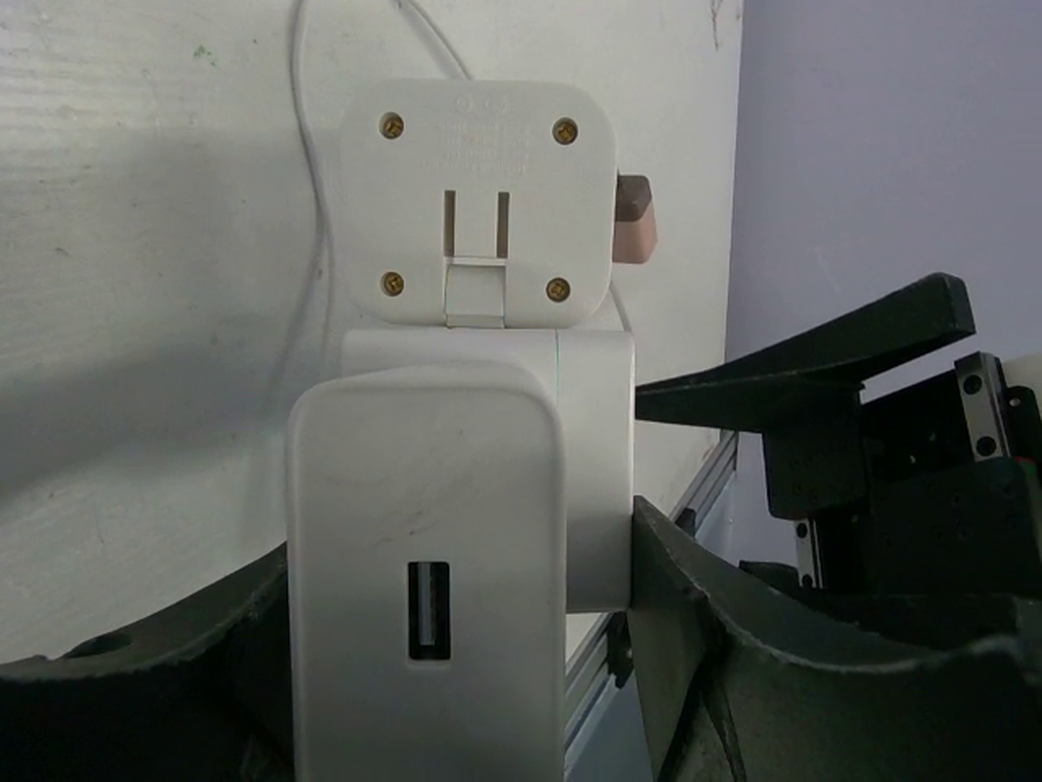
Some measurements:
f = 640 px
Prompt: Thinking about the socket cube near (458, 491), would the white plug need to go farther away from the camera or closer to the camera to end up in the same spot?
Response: closer

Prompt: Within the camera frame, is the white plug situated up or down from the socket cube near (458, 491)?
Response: up

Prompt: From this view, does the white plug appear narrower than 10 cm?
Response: yes

